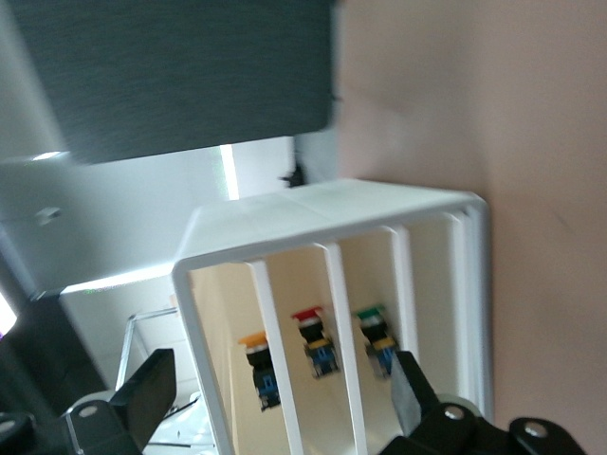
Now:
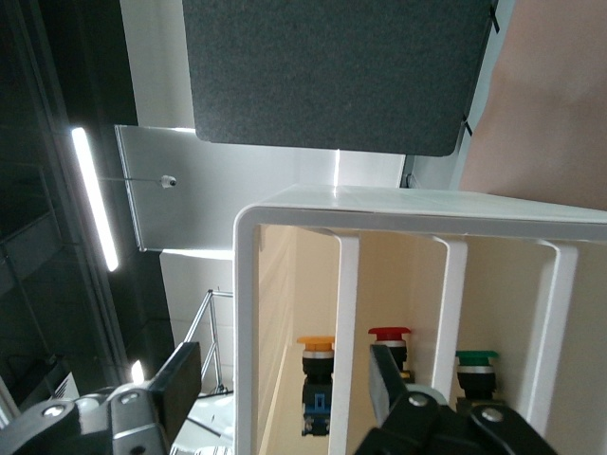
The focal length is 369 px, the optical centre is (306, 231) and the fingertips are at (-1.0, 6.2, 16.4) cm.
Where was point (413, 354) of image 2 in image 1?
[328, 324]
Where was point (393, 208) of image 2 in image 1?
[282, 230]
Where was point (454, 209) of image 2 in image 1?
[324, 219]
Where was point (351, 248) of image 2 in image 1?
[260, 268]
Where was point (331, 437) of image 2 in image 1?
[283, 404]
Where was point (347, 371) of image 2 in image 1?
[281, 353]
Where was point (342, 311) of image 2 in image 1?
[265, 313]
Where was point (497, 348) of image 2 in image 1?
[380, 299]
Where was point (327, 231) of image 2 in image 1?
[240, 261]
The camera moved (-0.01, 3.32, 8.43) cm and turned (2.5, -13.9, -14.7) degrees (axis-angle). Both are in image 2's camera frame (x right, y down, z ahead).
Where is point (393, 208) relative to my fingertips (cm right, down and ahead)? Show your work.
In image 1: (282, 230)
Lens distortion: small
Without the rotation = (282, 230) rotated by (-2.5, 13.9, 14.7) degrees = (370, 252)
Shift in y = 252 - 208 = 44 px
Pixels from centre = 252 - 231 = 21 px
Depth = (focal length · move down - pixels from centre · move ahead) / shift = (369 · 3.32 - 21 · 8.43) / 44 = (1225.08 - 177.03) / 44 = 1048.05 / 44 = 23.8 cm
Right of the camera = (x - centre x) · depth / focal length = (393 - 306) · 23.8 / 369 = 5.6 cm
Down from the camera = (y - centre y) · depth / focal length = (208 - 231) · 23.8 / 369 = -1.5 cm
From the fingertips = (right, down, depth) - fingertips = (5.6, -1.5, 23.8) - (-1.0, 6.2, 16.4) = (6.6, -7.7, 7.4) cm
Would the fingertips close on that exact spot? no
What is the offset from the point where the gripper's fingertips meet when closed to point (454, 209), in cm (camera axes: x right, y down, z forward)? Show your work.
In image 1: (324, 219)
Lens distortion: small
Without the rotation = (324, 219) rotated by (-2.5, 13.9, 14.7) degrees = (416, 252)
Shift in y = 252 - 209 = 43 px
Pixels from centre = 252 - 231 = 21 px
Depth = (focal length · move down - pixels from centre · move ahead) / shift = (369 · 3.32 - 21 · 8.43) / 43 = (1225.08 - 177.03) / 43 = 1048.05 / 43 = 24.4 cm
Right of the camera = (x - centre x) · depth / focal length = (454 - 306) · 24.4 / 369 = 9.8 cm
Down from the camera = (y - centre y) · depth / focal length = (209 - 231) · 24.4 / 369 = -1.5 cm
From the fingertips = (right, down, depth) - fingertips = (9.8, -1.5, 24.4) - (-1.0, 6.2, 16.4) = (10.8, -7.7, 8.0) cm
Would the fingertips close on that exact spot? no
